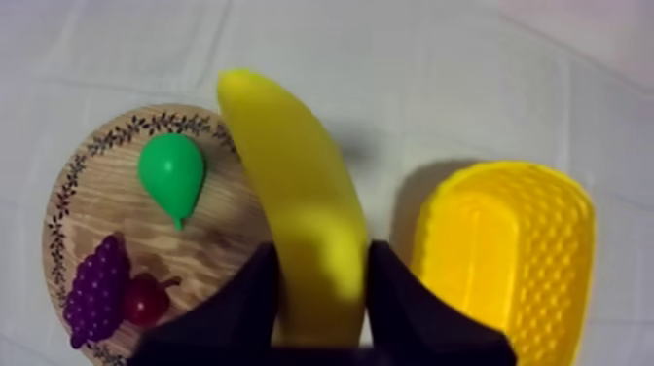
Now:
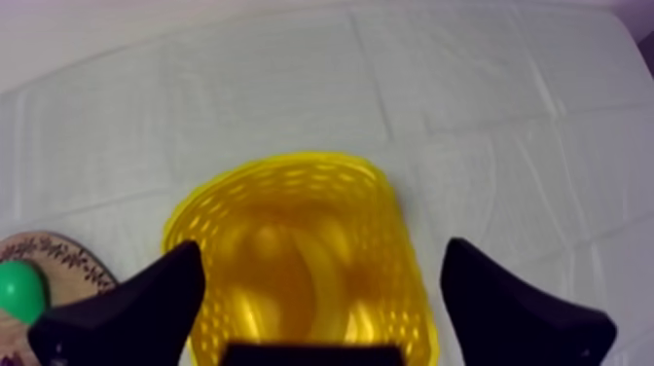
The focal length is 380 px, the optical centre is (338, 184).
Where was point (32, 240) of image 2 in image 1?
[205, 120]
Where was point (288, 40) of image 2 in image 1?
[516, 54]
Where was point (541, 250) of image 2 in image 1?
[617, 309]
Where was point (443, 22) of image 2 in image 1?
[619, 99]
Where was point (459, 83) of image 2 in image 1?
[616, 155]
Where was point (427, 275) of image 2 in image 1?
hidden
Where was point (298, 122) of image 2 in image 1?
[508, 130]
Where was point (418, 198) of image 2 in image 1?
hidden
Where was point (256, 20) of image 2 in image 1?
[494, 22]
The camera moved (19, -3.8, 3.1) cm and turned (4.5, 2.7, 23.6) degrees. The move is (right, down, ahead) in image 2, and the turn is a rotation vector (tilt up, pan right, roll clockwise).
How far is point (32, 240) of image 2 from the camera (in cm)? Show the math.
Same point in image 1: (205, 120)
Lens distortion: too large to triangulate
Estimated depth ≈ 32.6 cm
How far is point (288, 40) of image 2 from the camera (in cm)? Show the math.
Same point in image 1: (516, 54)
Lens distortion: too large to triangulate
Estimated depth ≈ 42.3 cm
